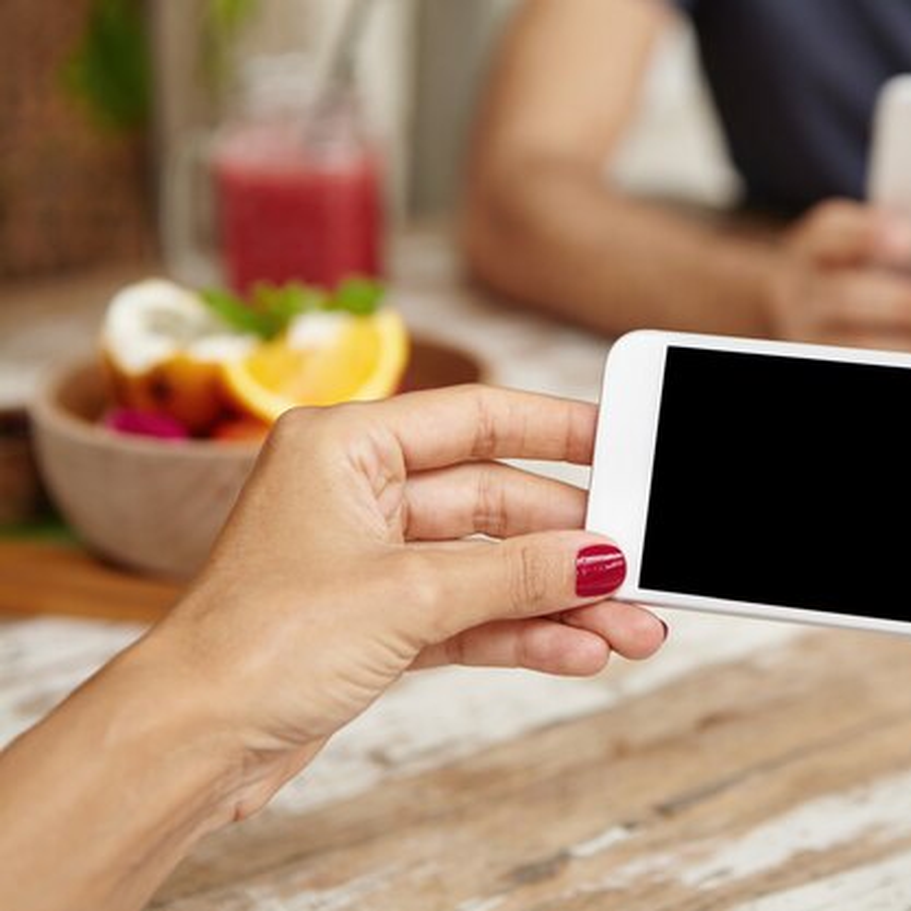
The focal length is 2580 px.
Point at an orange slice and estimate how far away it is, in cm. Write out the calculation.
Pixel: (322, 363)
Opposite edges: (226, 389), (407, 339)
Apparent span = √((407 - 226)² + (389 - 339)²) = 188 px
Actual span ≈ 6.8 cm
Distance = focal length × actual span / apparent span = 2580 × 6.8 / 188 = 93.3 cm
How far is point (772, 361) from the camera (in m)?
0.771
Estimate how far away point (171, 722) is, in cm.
69.6
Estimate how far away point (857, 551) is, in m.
0.760
